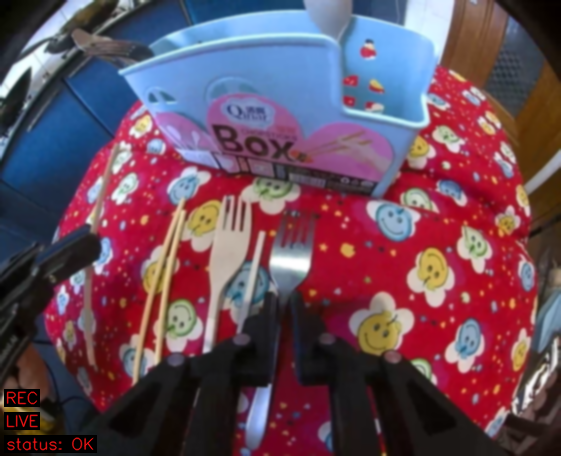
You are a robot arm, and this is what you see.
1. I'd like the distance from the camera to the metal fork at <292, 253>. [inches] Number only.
5.1
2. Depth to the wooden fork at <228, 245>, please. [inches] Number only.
5.3
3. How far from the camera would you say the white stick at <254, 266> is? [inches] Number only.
5.1
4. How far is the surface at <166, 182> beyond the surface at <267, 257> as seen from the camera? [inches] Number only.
1.4
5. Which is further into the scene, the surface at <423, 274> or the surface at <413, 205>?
surface at <413, 205>
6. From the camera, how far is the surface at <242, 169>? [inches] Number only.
6.2
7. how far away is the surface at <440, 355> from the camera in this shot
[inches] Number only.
3.8
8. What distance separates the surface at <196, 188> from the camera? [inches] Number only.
6.2
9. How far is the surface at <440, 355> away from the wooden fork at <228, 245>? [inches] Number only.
6.3
